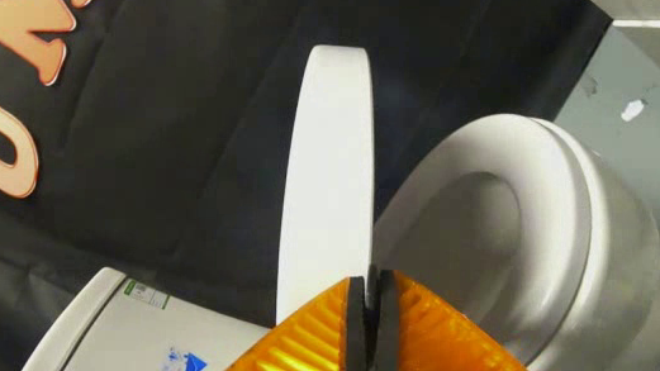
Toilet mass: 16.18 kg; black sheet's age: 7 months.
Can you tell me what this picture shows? A white toilet with its lid raised stands in front of a black sheet with orange lettering, with a gripper's orange fingers at the bottom edge of the view.
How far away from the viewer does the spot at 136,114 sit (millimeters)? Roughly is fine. roughly 935 mm
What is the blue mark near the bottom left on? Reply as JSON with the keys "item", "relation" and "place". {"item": "blue mark", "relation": "on", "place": "white toilet tank"}
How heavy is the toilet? 16.18 kg
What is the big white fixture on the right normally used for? Going to the toilet
